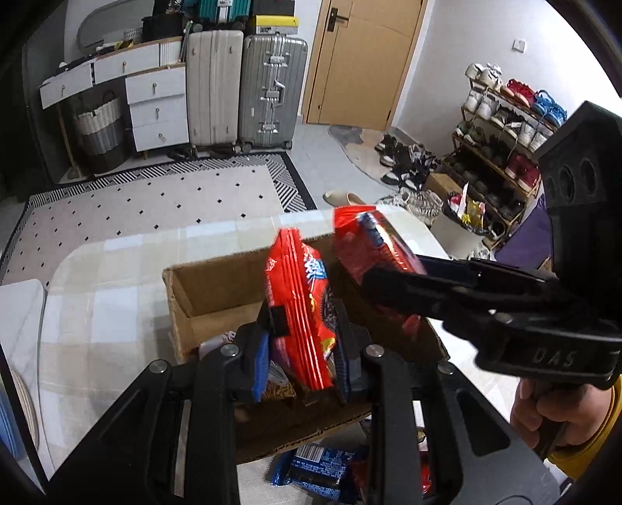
What's the range from the camera to the cardboard box @ [202, 295]? [inches] Return JSON. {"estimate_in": 8.8}
